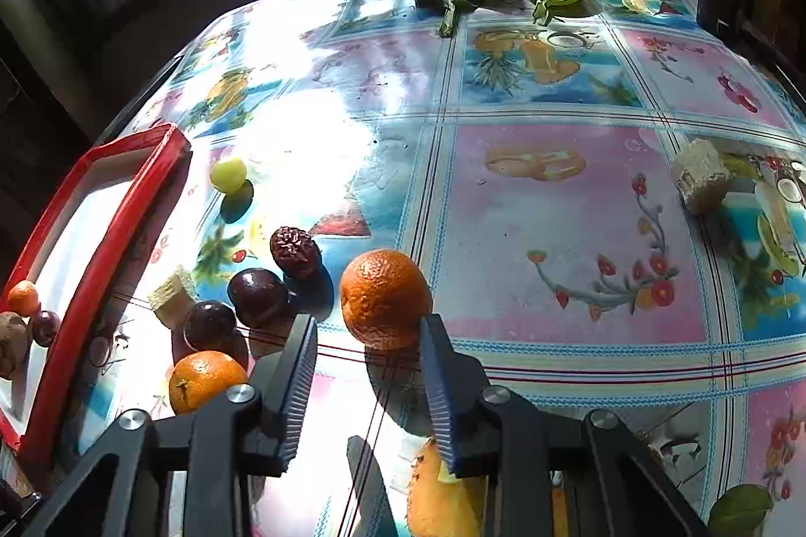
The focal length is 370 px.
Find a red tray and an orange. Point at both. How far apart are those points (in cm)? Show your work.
Red tray: pixel (90, 271), depth ≈ 19.4 cm
Orange: pixel (385, 298), depth ≈ 12.0 cm
Difference across the image ≈ 19.1 cm
Depth difference = 19.4 − 12.0 = 7.4 cm
Distance = √(difference across the image² + depth difference²) = √(19.1² + 7.4²) = 20.5 cm
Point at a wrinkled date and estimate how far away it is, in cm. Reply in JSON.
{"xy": [295, 250], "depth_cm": 16.3}
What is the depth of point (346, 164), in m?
0.21
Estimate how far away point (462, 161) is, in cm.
18.7
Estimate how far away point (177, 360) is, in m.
0.17
